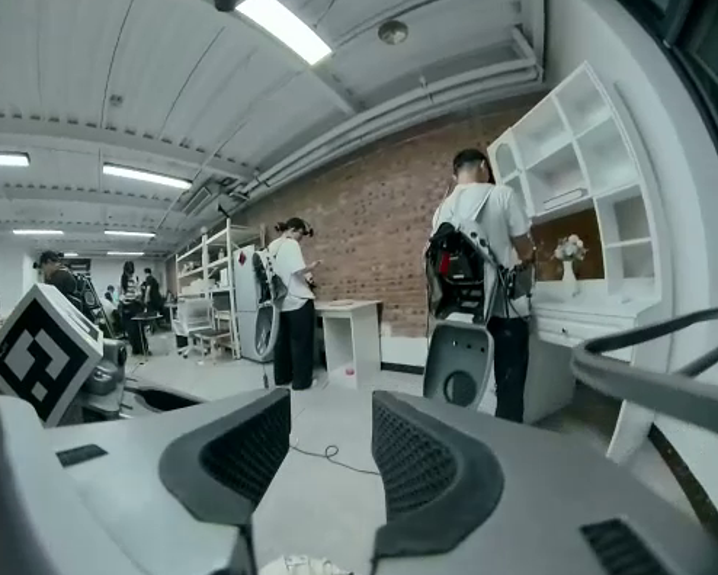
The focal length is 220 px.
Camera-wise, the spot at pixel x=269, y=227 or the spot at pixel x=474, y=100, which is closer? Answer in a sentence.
It's the spot at pixel x=474, y=100.
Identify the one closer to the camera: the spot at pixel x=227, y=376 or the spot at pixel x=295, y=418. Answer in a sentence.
I'd say the spot at pixel x=295, y=418.
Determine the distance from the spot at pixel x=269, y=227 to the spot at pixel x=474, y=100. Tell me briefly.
Somewhere around 3.13 meters.
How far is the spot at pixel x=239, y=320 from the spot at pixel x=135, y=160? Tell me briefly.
Around 2.65 meters.
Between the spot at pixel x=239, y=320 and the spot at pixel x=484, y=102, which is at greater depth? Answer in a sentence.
The more distant is the spot at pixel x=239, y=320.
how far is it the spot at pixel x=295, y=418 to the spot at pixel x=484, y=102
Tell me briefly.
Roughly 3.15 meters.
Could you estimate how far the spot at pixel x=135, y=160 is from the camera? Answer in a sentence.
Its depth is about 1.76 meters.
